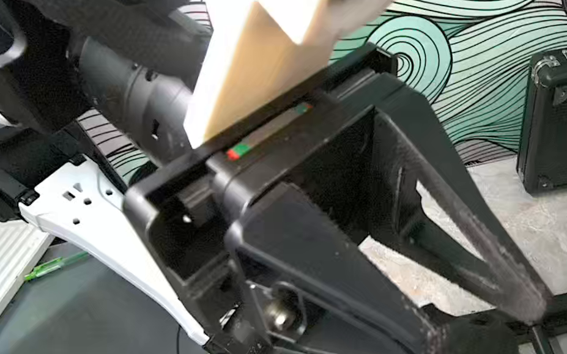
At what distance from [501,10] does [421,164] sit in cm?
54.2

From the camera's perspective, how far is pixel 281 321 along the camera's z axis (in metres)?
0.14

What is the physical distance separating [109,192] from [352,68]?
33.5cm

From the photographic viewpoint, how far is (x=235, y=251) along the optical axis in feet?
0.39

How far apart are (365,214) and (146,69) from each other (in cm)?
10.2

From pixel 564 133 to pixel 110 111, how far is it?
1.755 ft

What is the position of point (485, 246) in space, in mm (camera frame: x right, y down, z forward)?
(63, 21, 118)

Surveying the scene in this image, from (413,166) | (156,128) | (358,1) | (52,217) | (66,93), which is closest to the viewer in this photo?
(358,1)

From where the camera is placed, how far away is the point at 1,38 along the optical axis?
21.4 cm

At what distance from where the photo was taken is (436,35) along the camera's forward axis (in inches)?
22.44

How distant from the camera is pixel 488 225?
0.12 meters

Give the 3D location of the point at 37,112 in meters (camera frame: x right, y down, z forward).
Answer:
(-0.107, -0.028, 0.223)

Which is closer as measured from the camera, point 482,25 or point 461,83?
point 482,25

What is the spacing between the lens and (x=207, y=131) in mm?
129

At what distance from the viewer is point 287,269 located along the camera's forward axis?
110mm

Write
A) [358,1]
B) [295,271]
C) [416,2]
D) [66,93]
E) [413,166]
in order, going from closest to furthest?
[358,1]
[295,271]
[413,166]
[66,93]
[416,2]

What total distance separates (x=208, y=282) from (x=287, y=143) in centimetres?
4.9

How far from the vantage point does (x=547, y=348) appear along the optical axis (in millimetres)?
416

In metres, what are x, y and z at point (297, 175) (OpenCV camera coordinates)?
(0.005, 0.000, 0.126)

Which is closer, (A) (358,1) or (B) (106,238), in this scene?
(A) (358,1)

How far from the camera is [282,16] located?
86 mm

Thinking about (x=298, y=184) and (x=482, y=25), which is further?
(x=482, y=25)
